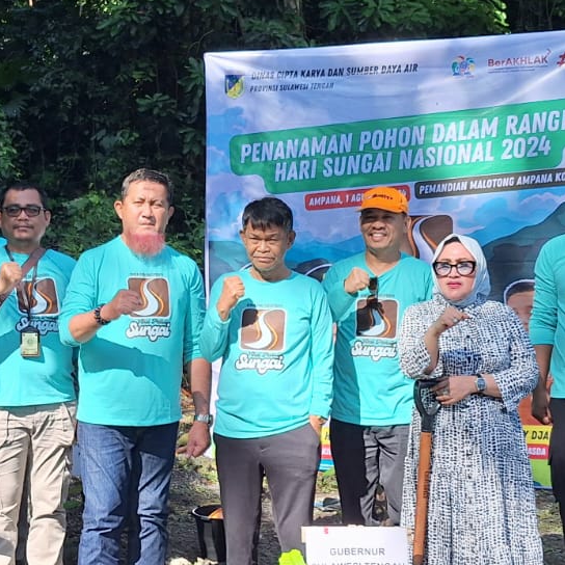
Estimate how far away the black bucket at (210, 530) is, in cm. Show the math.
Edges: (206, 504), (213, 562)
Physical span ≈ 29.5 cm
Span in the image = √((213 - 206)² + (562 - 504)²) = 58 px
Focal length ≈ 1170 px
Depth = focal length × physical span / span in the image = 1170 × 29.5 / 58 = 595.1 cm
